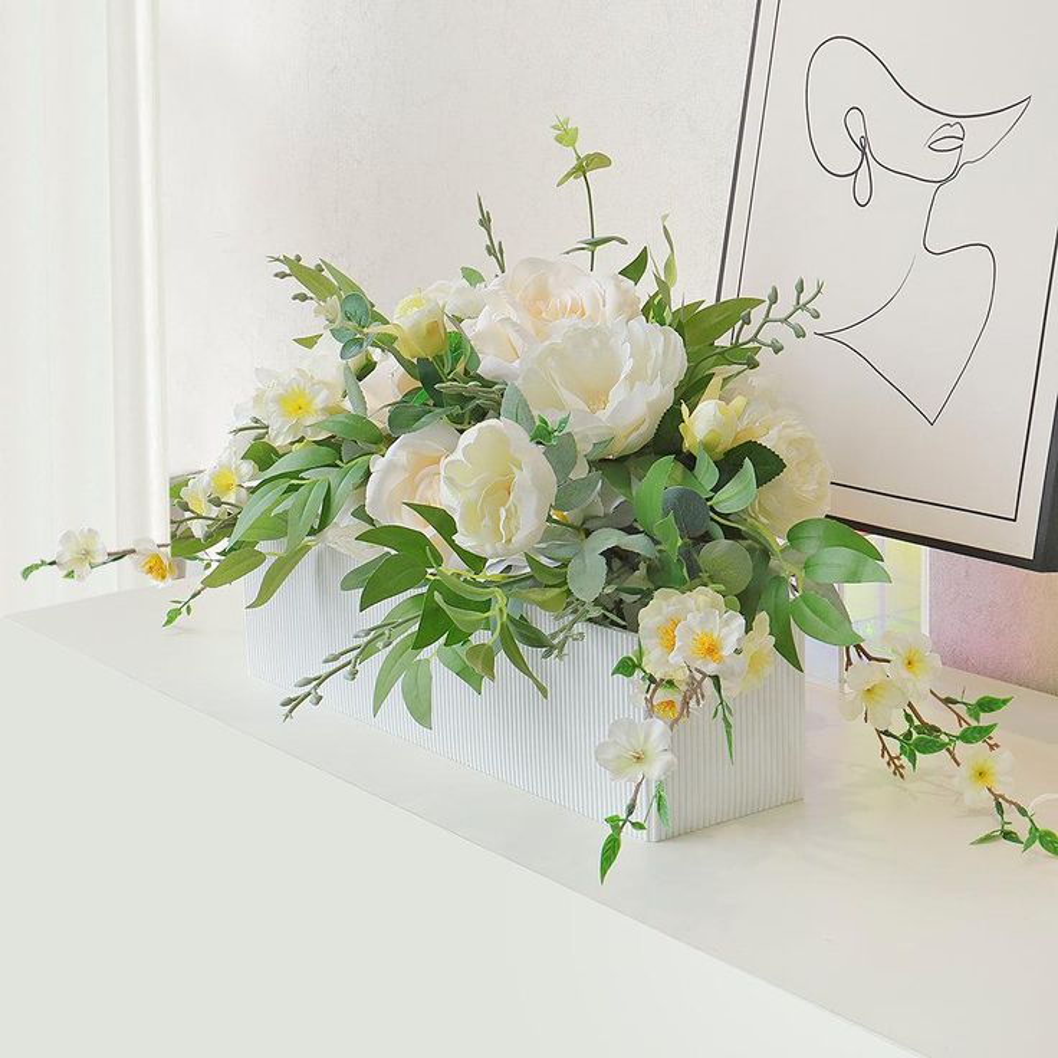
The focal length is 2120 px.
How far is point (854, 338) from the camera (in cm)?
150.9
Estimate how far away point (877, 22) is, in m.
1.50
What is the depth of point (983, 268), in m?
1.42
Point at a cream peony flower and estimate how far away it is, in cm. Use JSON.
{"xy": [542, 309], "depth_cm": 133.9}
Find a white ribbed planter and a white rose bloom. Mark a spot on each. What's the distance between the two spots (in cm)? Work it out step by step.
White ribbed planter: at (539, 725), depth: about 132.4 cm
White rose bloom: at (605, 381), depth: about 126.7 cm
Offset across the image: about 21.4 cm
Depth offset = 132.4 - 126.7 = 5.7 cm
Distance = sqrt(offset across the image^2 + depth offset^2) = sqrt(21.4^2 + 5.7^2) = 22.1 cm
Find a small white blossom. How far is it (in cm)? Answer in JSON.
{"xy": [637, 751], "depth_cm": 118.1}
